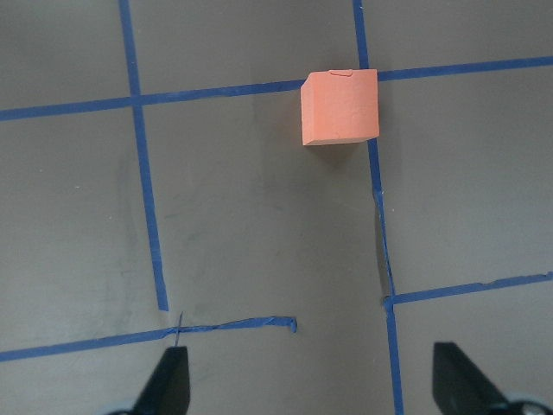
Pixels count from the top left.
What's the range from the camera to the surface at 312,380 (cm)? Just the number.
43.4
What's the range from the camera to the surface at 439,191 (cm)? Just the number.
43.2
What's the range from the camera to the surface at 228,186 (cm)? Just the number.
41.3
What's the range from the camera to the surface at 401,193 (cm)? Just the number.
42.9
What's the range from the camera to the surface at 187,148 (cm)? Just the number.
40.7
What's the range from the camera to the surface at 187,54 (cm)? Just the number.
40.1
